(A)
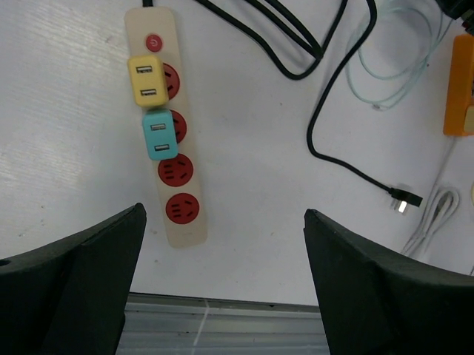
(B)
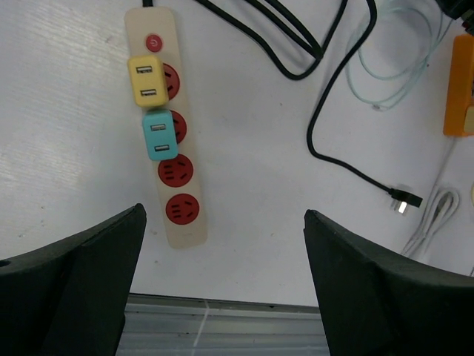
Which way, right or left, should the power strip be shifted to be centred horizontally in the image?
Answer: right
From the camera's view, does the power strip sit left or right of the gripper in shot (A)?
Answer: left
